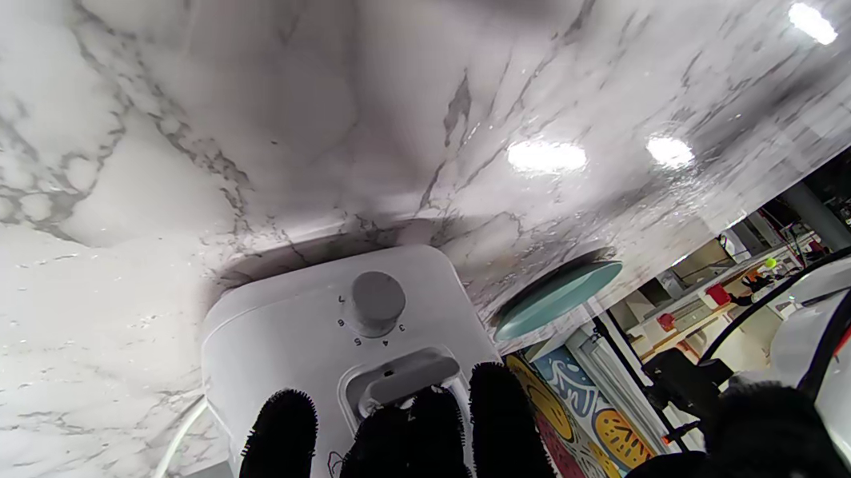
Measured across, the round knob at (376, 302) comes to 23 millimeters.
